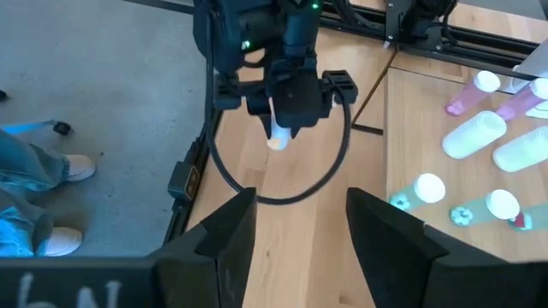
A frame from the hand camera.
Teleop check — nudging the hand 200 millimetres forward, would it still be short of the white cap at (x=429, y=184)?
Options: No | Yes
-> No
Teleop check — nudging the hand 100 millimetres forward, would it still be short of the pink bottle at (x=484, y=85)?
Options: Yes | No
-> Yes
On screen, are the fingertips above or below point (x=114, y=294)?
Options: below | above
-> above
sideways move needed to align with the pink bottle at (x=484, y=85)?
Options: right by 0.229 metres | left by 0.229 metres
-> right by 0.229 metres
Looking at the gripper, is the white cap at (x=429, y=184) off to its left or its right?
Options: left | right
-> right
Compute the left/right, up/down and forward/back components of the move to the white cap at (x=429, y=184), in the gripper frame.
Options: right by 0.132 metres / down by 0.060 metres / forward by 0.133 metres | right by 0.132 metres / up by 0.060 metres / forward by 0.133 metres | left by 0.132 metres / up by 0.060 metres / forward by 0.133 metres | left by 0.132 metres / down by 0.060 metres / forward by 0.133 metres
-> right by 0.132 metres / down by 0.060 metres / forward by 0.133 metres
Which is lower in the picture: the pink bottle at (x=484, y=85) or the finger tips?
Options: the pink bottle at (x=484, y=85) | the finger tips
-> the finger tips
